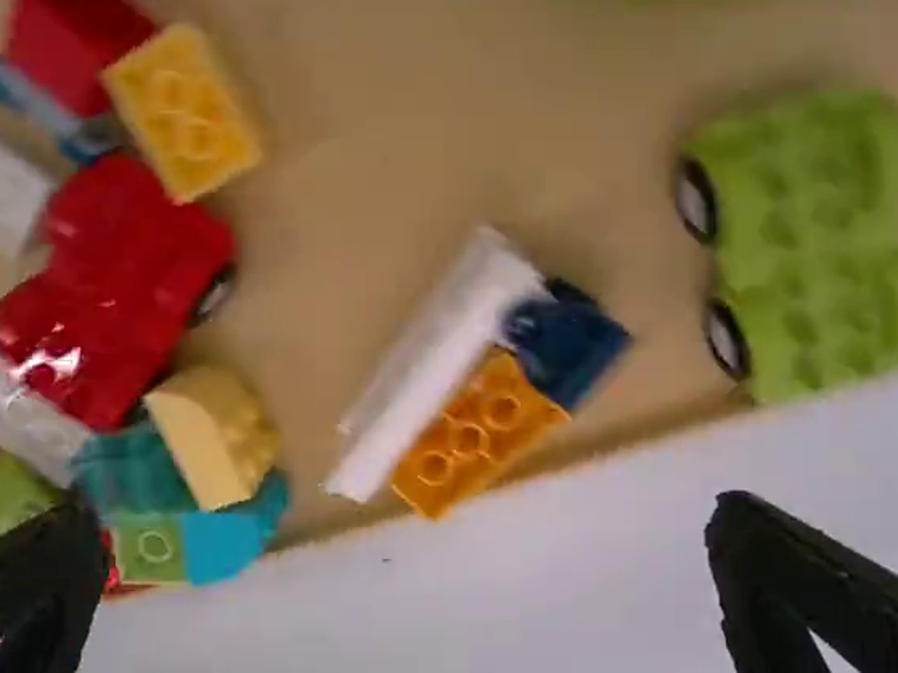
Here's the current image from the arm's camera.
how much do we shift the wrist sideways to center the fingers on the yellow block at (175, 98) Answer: 3.0 in to the left
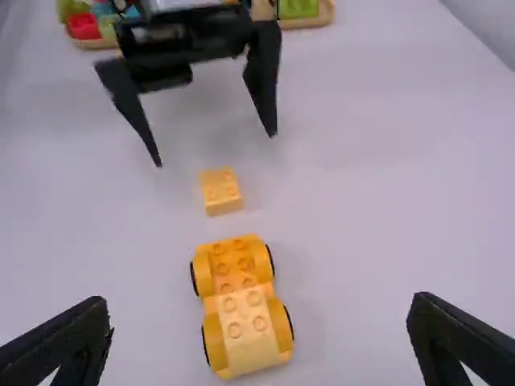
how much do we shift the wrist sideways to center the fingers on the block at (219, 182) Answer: 1.4 in to the left
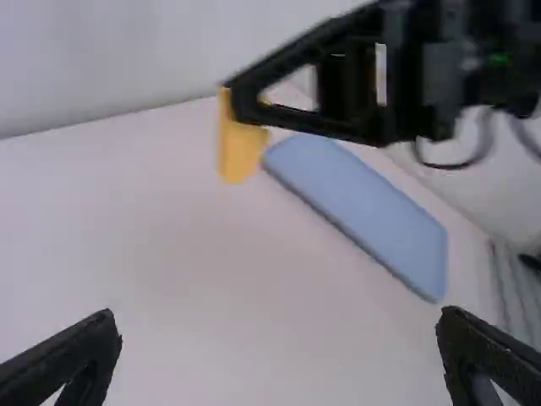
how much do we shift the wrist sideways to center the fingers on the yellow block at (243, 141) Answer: 0.8 in to the left
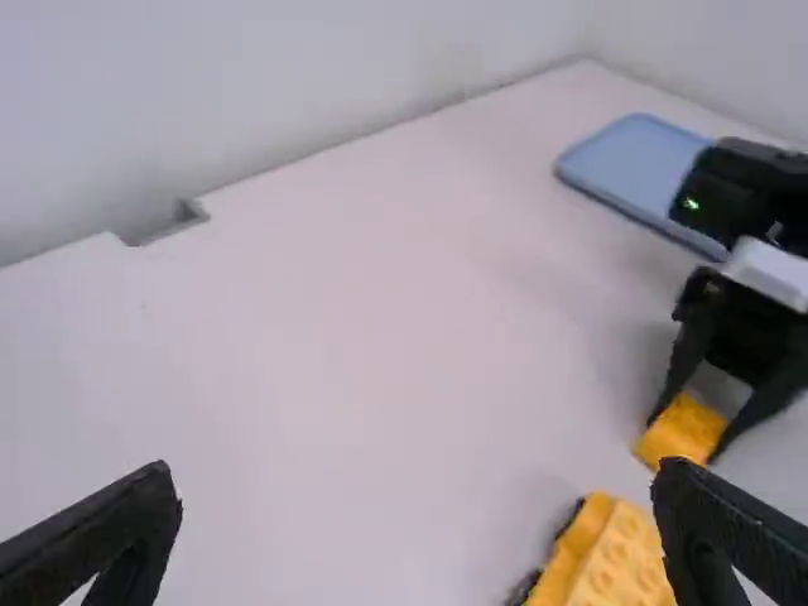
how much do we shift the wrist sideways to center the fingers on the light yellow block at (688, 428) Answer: 6.5 in to the right
